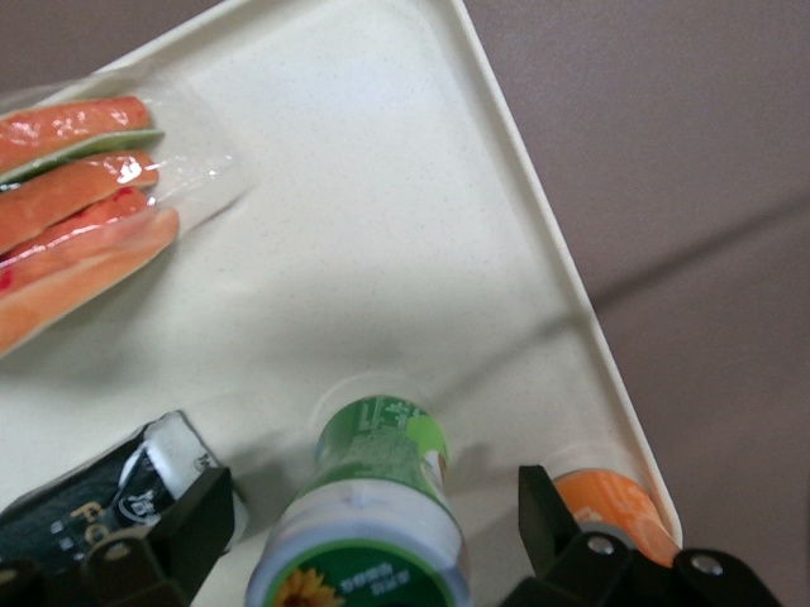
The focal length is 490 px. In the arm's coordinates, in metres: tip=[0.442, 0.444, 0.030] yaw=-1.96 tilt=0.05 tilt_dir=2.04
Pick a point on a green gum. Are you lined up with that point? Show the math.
Green gum: pixel (380, 492)
Going straight down, the gripper lands at: (380, 471)
Offset right in the image ~ 0.004 m
Offset up in the image ~ 0.016 m (as if seen from straight overhead; perspective puts the point's pixel below the landing spot)
Image right, in the arm's axes = (cos(yaw), sin(yaw)) = (cos(-1.96), sin(-1.96)) = (-0.379, -0.925)
Image up, in the arm's axes = (-sin(yaw), cos(yaw)) = (0.925, -0.379)
Move = offset right * image right + offset up * image up = 0.004 * (-0.379, -0.925) + 0.016 * (0.925, -0.379) = (0.013, -0.010) m
Goal = tip + move = (0.442, 0.444) + (0.013, -0.010) = (0.455, 0.434) m
Length of the move = sqrt(0.013**2 + (-0.010)**2) = 0.016 m
Lined up (within 0.02 m)? 0.016 < 0.02, so yes
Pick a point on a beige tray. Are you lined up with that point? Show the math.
Beige tray: pixel (380, 229)
Going straight down, the gripper lands at: (380, 471)
Offset right in the image ~ -0.001 m
Offset up in the image ~ 0.075 m
Image right, in the arm's axes = (cos(yaw), sin(yaw)) = (cos(-1.96), sin(-1.96)) = (-0.379, -0.925)
Image up, in the arm's axes = (-sin(yaw), cos(yaw)) = (0.925, -0.379)
Move = offset right * image right + offset up * image up = -0.001 * (-0.379, -0.925) + 0.075 * (0.925, -0.379) = (0.070, -0.028) m
Goal = tip + move = (0.442, 0.444) + (0.070, -0.028) = (0.512, 0.416) m
Length of the move = sqrt(0.070**2 + (-0.028)**2) = 0.075 m
Lined up (within 0.02 m)? 0.075 >= 0.02, so no
